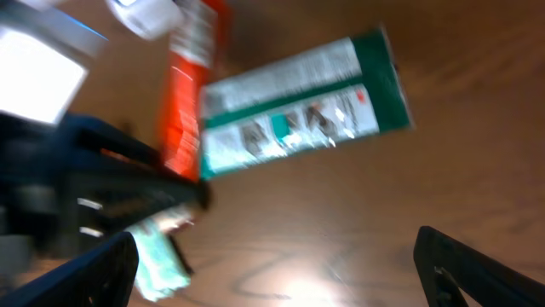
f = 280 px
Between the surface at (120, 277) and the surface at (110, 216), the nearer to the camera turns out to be the surface at (120, 277).
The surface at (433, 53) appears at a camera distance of 35 centimeters.
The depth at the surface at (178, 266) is 42 centimeters.
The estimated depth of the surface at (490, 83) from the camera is 33 centimeters.
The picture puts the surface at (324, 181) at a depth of 38 centimeters.
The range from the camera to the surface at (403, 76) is 36 centimeters.
